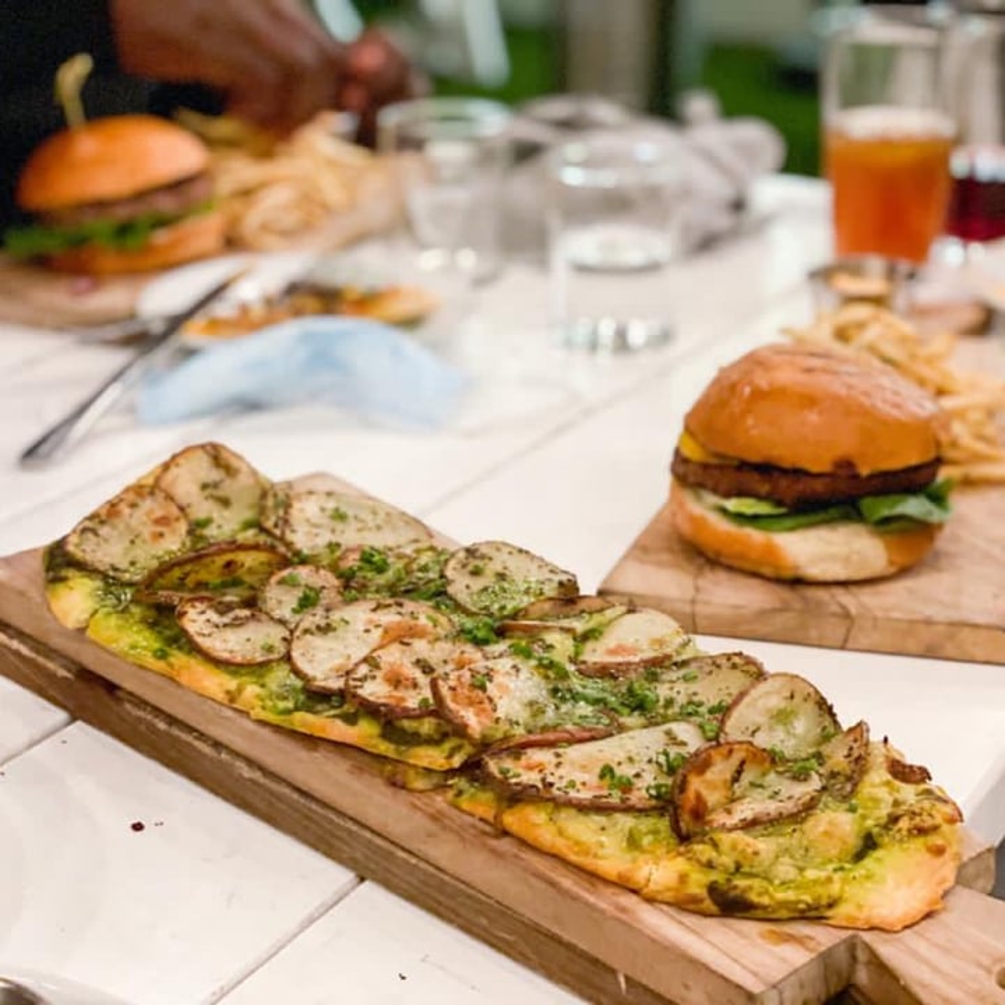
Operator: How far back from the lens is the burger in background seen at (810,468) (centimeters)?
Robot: Maybe 99.2 centimeters.
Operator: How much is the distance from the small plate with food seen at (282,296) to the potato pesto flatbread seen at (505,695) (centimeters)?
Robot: About 53.0 centimeters.
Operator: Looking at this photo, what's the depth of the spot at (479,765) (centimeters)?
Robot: 82.1 centimeters from the camera.
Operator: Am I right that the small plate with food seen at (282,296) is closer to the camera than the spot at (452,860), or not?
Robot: No
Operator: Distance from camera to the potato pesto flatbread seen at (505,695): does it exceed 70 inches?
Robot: No
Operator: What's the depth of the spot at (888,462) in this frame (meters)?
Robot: Its depth is about 0.994 meters.
